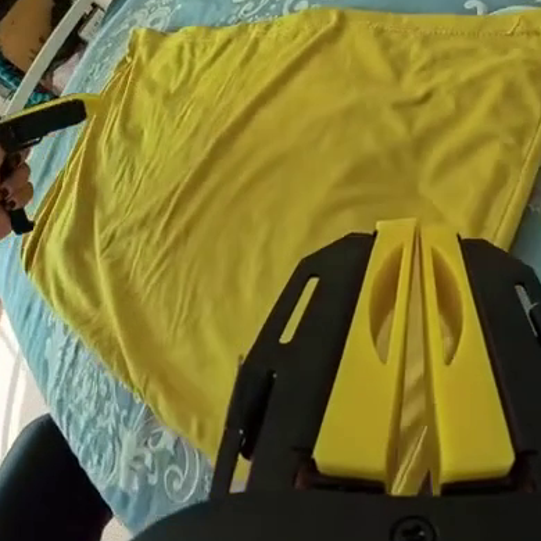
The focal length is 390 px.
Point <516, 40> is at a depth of 21.2 cm.
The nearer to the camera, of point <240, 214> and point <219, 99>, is point <240, 214>.
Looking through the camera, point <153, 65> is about 52.3 cm away.
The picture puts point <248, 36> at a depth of 41.1 cm.
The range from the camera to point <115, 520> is 35.7 cm.
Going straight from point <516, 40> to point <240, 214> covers 26.3 cm.
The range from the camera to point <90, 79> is 70.0 cm.
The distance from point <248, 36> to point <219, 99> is 8.7 cm.
